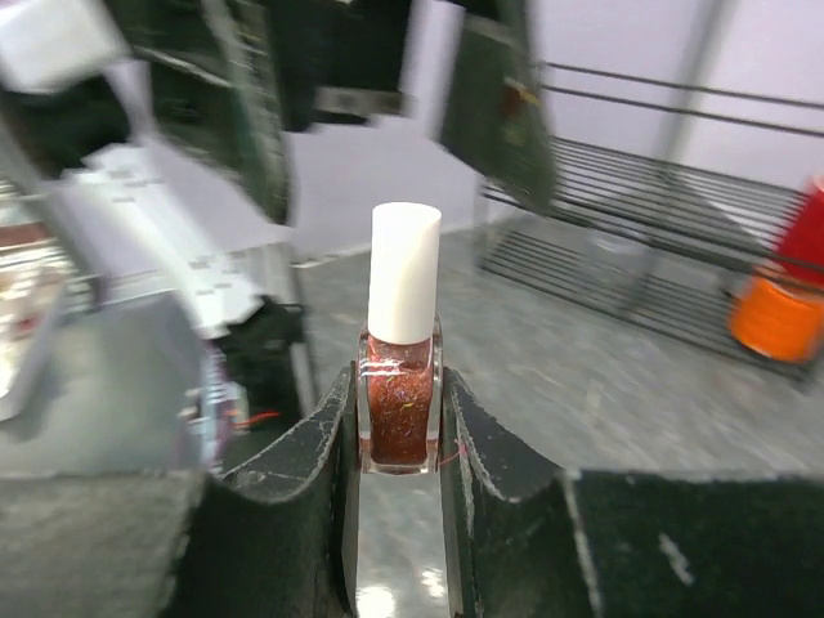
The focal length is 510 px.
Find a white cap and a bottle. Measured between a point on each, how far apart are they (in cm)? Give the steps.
White cap: pixel (404, 228), depth ≈ 10.6 cm
Bottle: pixel (399, 348), depth ≈ 11.6 cm
Gap in the image plane ≈ 2.6 cm
Depth gap = 11.6 - 10.6 = 1.0 cm
Distance = √(gap in the image plane² + depth gap²) = √(2.6² + 1.0²) = 2.8 cm
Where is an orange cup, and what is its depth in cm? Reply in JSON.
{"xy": [777, 321], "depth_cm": 57.0}
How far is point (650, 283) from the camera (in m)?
0.698
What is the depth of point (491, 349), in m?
0.640
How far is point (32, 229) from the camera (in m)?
0.683
